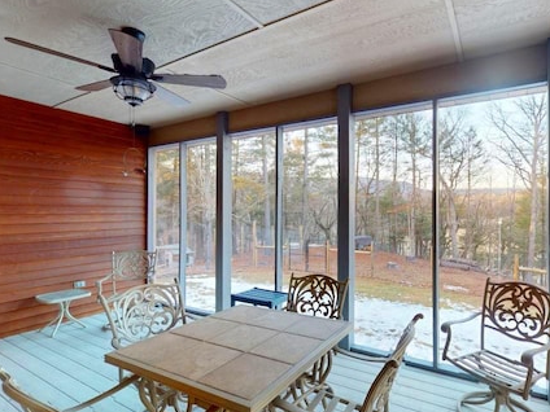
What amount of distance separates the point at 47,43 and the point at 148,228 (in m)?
3.18

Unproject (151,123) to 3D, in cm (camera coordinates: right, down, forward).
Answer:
(-183, -128, 526)

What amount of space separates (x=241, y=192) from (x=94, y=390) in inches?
99.2

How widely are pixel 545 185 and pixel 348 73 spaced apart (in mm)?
2015

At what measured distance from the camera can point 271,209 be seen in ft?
13.2

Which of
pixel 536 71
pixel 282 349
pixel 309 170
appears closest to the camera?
pixel 282 349

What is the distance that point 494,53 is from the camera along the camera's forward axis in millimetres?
2328

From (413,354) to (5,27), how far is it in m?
4.30

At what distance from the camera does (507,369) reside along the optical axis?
1870 millimetres

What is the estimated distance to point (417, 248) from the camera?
2.84 metres

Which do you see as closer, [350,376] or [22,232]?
[350,376]

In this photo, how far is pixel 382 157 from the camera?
123 inches

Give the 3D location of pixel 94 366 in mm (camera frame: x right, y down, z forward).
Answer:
(-1670, 1538, 3326)

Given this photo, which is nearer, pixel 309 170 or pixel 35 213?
pixel 309 170

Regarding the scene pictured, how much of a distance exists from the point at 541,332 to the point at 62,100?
5.47 metres

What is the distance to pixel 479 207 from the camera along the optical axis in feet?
8.21

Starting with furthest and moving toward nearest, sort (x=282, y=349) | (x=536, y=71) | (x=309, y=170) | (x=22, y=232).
(x=22, y=232) → (x=309, y=170) → (x=536, y=71) → (x=282, y=349)

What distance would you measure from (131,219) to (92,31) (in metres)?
3.30

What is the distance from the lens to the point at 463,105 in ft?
8.60

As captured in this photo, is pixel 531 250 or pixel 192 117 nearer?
pixel 531 250

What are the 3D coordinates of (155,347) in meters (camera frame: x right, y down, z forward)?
(-0.63, 0.79, 1.86)

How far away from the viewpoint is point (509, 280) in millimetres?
2325

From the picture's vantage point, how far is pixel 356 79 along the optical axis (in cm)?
308
